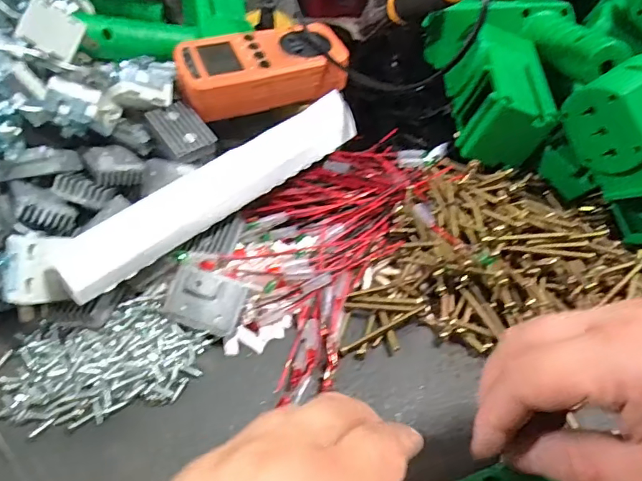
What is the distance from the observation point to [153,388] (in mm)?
265

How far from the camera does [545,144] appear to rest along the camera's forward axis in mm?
335

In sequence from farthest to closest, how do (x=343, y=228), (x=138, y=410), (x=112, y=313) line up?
(x=343, y=228) > (x=112, y=313) > (x=138, y=410)

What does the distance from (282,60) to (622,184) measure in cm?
25.2

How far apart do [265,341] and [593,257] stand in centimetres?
20.9

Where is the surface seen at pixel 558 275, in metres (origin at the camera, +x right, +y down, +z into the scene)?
(0.145, 0.021, 0.298)

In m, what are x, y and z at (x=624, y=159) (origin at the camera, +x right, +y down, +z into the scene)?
(0.186, -0.050, 0.299)

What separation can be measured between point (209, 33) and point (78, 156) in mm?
170

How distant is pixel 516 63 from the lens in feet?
1.155

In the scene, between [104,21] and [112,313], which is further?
[104,21]

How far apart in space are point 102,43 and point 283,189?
0.197 m

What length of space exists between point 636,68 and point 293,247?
0.234 metres

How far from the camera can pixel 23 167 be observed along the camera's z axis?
31.0cm

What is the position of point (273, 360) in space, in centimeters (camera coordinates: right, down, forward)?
(-2.8, 7.1, 28.9)

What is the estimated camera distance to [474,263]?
282mm

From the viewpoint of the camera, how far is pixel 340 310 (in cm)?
29.5

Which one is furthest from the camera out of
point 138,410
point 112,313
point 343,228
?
point 343,228

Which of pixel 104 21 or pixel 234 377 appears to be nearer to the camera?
pixel 234 377

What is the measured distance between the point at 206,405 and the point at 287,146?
18.2cm

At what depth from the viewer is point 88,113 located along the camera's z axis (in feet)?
1.037

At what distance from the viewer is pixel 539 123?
0.320 meters

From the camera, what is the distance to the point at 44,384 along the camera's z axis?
26.8 cm
